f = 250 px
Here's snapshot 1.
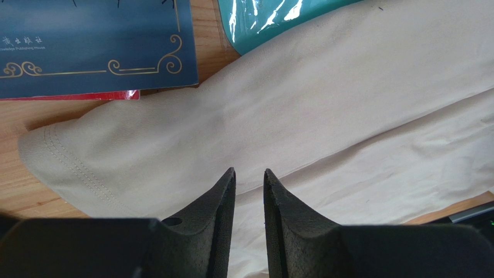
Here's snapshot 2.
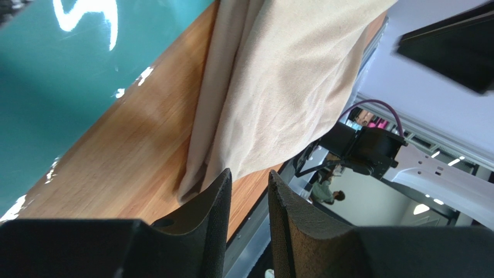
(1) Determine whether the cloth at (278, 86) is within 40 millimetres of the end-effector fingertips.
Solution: Nope.
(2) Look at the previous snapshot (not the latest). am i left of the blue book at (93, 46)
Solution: Nope.
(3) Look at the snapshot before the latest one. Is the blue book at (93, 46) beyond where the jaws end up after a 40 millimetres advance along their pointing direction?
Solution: Nope.
